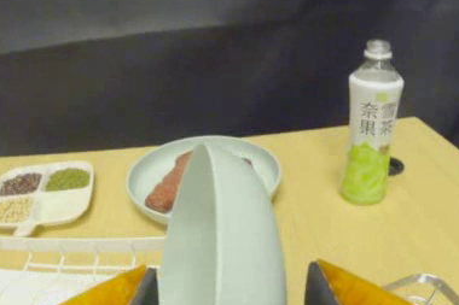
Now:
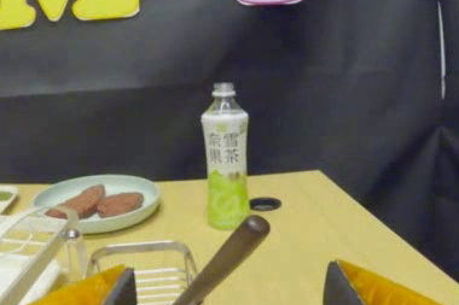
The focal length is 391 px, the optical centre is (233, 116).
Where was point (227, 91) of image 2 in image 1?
[381, 53]
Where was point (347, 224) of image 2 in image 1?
out of view
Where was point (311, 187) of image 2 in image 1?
[420, 141]
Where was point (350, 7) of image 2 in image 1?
out of view
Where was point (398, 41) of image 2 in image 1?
out of view
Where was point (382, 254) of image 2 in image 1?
out of view
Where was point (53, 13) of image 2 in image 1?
out of view
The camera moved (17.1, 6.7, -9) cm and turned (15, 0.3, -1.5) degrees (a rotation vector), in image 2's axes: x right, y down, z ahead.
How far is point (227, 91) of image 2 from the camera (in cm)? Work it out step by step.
Same point in image 1: (381, 53)
Lens distortion: too large to triangulate
Estimated depth: about 49.8 cm
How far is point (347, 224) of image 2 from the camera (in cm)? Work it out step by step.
Same point in image 1: out of view, so can't triangulate
Estimated depth: about 46.7 cm
